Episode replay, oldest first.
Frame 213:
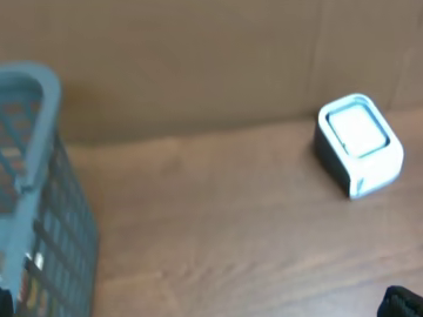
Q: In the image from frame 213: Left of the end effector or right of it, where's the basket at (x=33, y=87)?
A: That's left.
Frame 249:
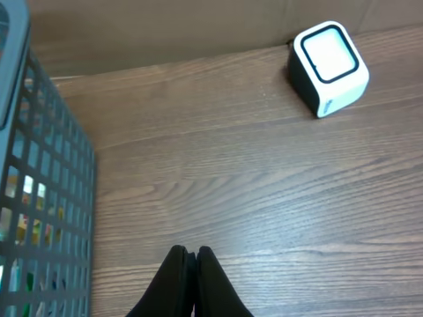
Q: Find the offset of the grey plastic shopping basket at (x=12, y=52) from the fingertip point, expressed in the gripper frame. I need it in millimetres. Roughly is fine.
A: Head 145 millimetres left, 48 millimetres up and 178 millimetres forward.
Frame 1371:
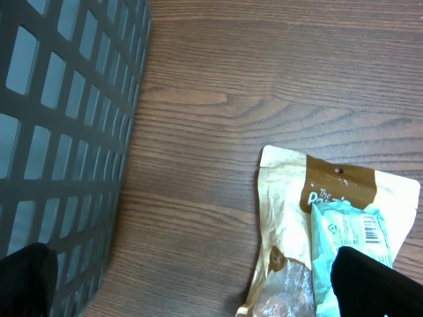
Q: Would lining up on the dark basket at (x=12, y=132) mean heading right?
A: No.
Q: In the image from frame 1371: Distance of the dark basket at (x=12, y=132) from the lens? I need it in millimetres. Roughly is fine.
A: It's 115 millimetres away.
